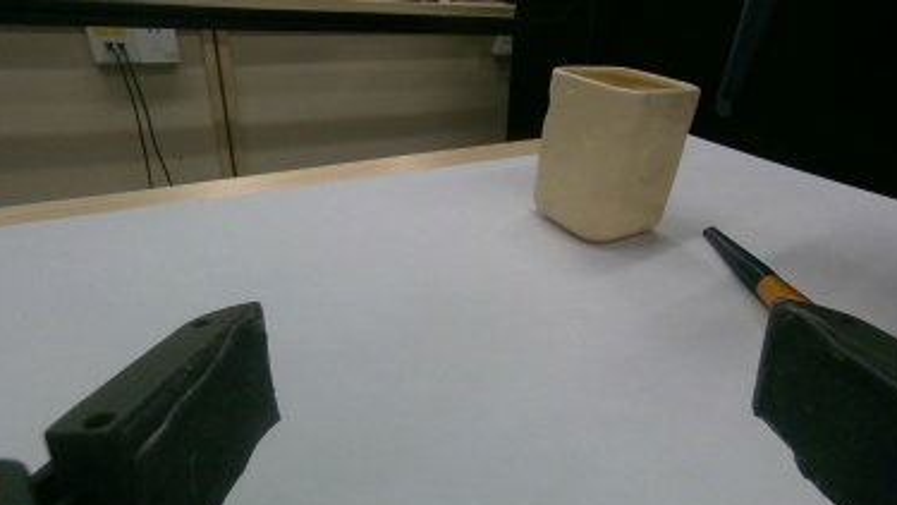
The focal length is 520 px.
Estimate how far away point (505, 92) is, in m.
1.88
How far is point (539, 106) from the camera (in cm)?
142.0
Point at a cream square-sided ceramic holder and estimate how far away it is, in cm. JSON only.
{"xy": [620, 111], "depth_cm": 32.3}
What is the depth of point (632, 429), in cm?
22.4
